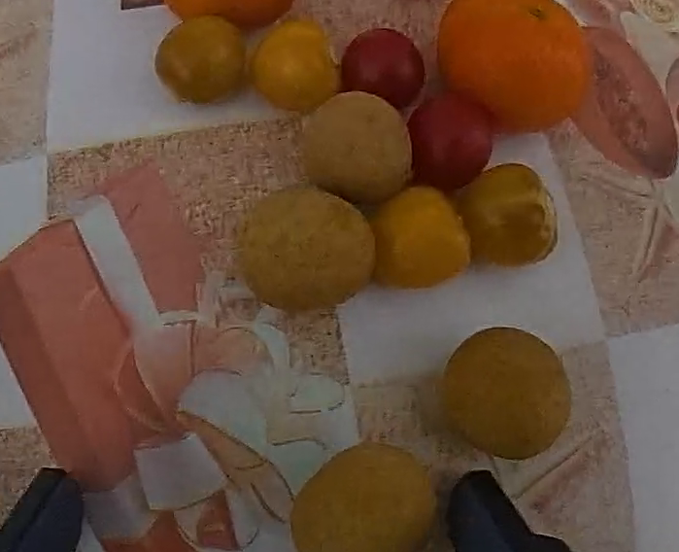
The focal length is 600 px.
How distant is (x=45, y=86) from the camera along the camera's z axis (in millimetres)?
139

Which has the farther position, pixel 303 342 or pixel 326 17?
pixel 326 17

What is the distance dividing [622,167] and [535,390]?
0.252ft

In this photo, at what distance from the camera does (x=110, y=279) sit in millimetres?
126

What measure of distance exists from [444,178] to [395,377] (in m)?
0.044

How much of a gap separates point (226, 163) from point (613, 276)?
0.323ft

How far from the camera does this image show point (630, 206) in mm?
147

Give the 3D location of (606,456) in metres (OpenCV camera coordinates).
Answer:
(0.063, 0.040, 0.126)

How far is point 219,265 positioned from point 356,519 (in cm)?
6.2

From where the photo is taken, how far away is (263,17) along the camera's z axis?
138mm

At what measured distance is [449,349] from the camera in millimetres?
130

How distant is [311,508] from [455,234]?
0.196 feet

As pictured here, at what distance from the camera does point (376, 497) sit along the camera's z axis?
100 millimetres

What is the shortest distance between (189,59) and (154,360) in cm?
6.7

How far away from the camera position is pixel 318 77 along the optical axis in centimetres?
13.0

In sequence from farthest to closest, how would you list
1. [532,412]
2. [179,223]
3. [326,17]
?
[326,17]
[179,223]
[532,412]

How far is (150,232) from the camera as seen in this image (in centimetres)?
13.0

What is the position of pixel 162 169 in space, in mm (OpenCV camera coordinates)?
(-41, -25, 135)

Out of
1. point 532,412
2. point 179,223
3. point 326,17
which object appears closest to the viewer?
point 532,412

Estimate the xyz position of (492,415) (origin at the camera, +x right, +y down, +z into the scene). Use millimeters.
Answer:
(29, 26, 109)

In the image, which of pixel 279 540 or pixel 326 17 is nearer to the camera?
pixel 279 540

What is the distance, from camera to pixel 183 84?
129mm

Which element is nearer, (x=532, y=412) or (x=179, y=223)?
(x=532, y=412)
